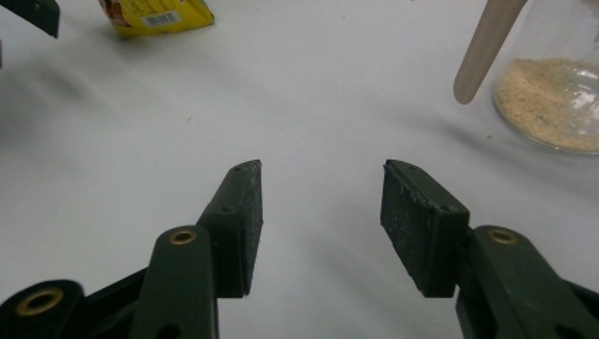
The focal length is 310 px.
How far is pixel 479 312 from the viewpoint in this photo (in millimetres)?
65

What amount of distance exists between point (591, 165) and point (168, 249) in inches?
7.94

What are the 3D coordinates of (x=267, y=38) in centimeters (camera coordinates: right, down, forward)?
(-2.7, -11.2, 26.2)

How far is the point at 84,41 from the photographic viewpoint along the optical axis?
0.31 meters

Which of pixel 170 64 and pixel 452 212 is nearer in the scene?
pixel 452 212

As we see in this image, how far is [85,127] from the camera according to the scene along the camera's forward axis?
23.9 centimetres

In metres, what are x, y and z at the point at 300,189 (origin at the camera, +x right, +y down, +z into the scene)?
(0.001, 0.012, 0.178)

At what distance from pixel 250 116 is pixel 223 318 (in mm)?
129

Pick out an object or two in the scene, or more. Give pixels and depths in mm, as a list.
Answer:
- jar (551, 84): 179 mm

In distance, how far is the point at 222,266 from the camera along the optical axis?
0.238 ft

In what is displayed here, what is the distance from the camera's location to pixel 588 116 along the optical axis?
6.74 inches

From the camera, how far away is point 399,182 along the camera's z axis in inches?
3.58

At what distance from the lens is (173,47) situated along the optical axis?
0.28 m

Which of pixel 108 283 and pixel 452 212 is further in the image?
pixel 108 283

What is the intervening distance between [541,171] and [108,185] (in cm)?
25.9

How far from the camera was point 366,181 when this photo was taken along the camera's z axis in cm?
17.4

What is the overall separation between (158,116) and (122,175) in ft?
0.17
